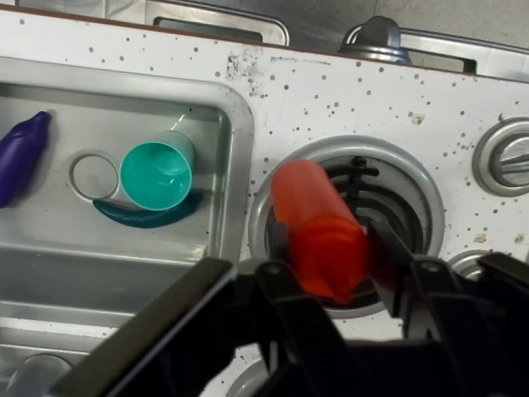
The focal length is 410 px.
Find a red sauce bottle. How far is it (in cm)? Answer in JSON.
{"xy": [305, 194], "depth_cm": 18.1}
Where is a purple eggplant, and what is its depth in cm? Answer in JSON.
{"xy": [12, 160], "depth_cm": 32.5}
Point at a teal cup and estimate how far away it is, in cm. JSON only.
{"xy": [158, 171], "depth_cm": 29.2}
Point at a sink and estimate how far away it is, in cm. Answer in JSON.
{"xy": [239, 152], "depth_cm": 26.8}
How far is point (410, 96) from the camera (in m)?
0.258
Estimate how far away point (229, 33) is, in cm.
36.4
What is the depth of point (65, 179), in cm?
35.1
